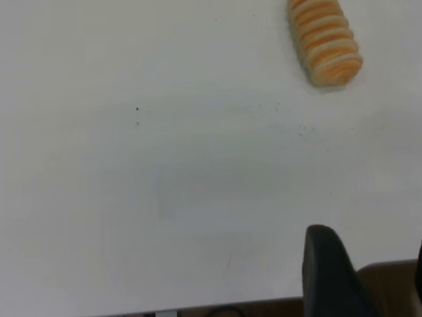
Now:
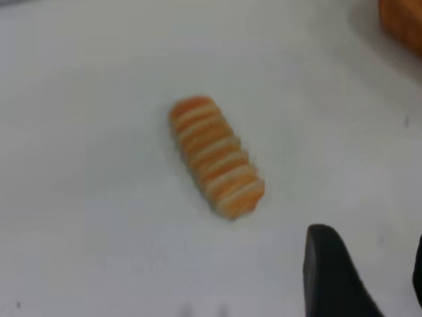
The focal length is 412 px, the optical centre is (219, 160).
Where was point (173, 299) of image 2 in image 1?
[259, 139]
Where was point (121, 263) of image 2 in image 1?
[221, 104]
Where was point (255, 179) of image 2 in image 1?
[355, 52]
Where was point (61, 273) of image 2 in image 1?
[173, 101]
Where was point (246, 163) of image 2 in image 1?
[350, 38]
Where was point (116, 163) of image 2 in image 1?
[233, 31]
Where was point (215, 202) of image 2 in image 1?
[311, 69]
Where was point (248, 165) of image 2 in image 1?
[351, 40]
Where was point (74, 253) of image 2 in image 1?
[186, 89]
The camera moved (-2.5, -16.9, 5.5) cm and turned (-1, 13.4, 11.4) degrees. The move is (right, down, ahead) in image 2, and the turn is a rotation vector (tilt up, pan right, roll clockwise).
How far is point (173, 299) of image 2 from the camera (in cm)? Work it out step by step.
In image 1: (259, 139)
Lens distortion: small
Corrected for the turn = (259, 139) rotated by (1, -13.4, -11.4) degrees = (157, 134)
Disparity in y = 134 - 299 = -165 px
Pixels from centre = 134 - 160 = -26 px
Depth = (focal length * move down - pixels from centre * move ahead) / disparity = (412 * (-16.9) - (-26) * 5.5) / (-165) = (-6962.8 - (-143)) / (-165) = -6819.8 / (-165) = 41.3 cm
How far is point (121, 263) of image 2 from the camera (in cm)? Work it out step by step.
In image 1: (221, 104)
Lens distortion: small
Corrected for the turn = (221, 104) rotated by (1, -13.4, -11.4) degrees = (111, 105)
Disparity in y = 105 - 263 = -158 px
Pixels from centre = 105 - 160 = -55 px
Depth = (focal length * move down - pixels from centre * move ahead) / disparity = (412 * (-16.9) - (-55) * 5.5) / (-158) = (-6962.8 - (-302.5)) / (-158) = -6660.3 / (-158) = 42.2 cm
